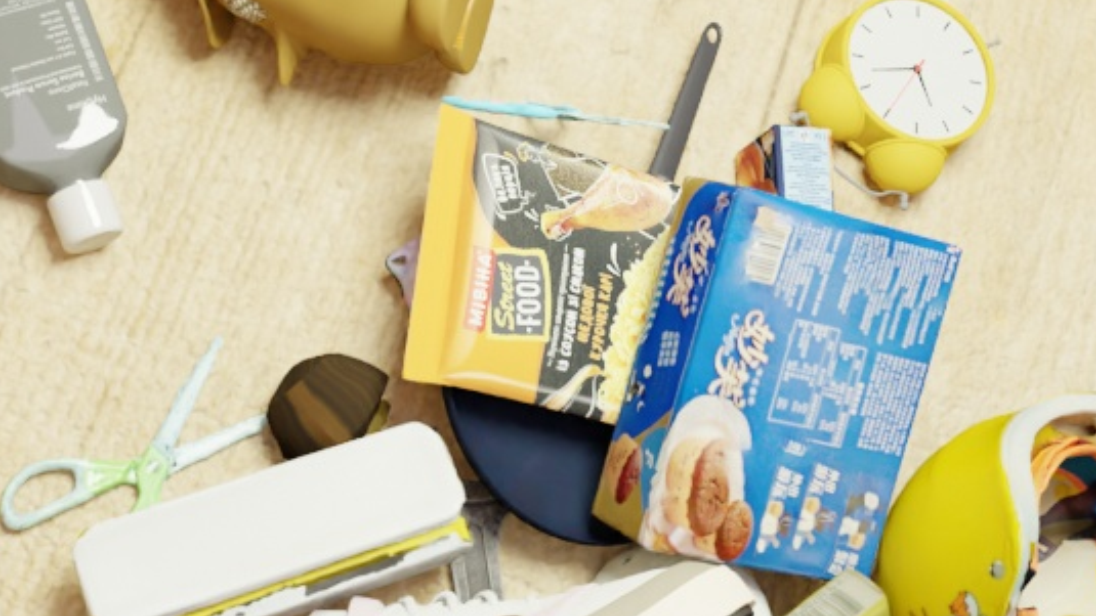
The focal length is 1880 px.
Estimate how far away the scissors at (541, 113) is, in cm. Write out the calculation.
Opposite edges: (442, 104), (666, 123)
True size parallel to the image plane ≈ 13.2 cm
Apparent size = √((666 - 442)² + (123 - 104)²) = 225 px
Depth = focal length × true size / apparent size = 1880 × 13.2 / 225 = 110.3 cm
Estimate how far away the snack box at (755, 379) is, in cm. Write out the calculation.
Opposite edges: (831, 211), (729, 563)
True size parallel to the image plane ≈ 20.7 cm
Apparent size = √((831 - 729)² + (563 - 211)²) = 366 px
Depth = focal length × true size / apparent size = 1880 × 20.7 / 366 = 106.3 cm
